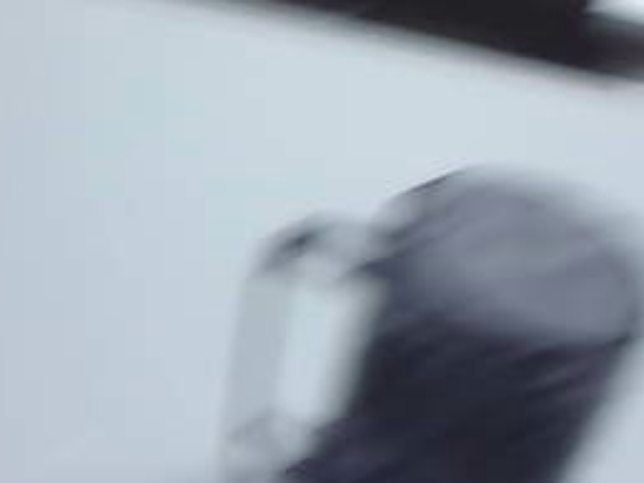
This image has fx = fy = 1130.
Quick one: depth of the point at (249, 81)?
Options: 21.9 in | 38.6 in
21.9 in
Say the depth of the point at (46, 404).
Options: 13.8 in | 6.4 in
13.8 in
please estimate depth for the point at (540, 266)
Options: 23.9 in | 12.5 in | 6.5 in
12.5 in
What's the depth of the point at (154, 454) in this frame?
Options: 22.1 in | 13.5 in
13.5 in
